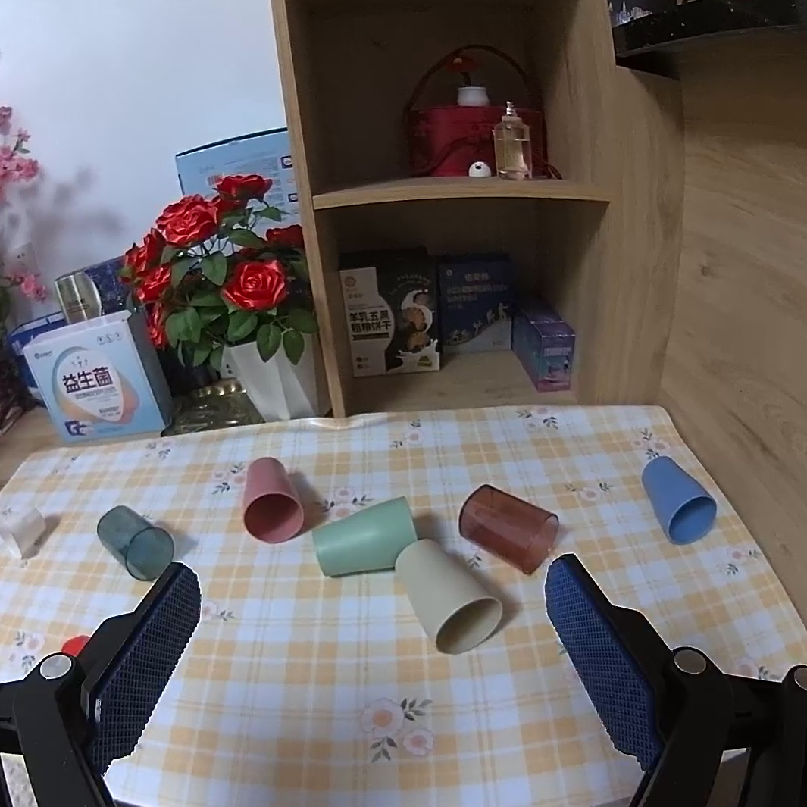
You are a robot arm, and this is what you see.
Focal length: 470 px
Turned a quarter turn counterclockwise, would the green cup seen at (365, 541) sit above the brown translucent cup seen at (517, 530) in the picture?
No
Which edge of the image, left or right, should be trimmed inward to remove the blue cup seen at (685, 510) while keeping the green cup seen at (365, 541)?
Right
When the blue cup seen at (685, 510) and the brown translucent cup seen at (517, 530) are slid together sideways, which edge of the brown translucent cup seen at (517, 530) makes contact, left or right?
Right
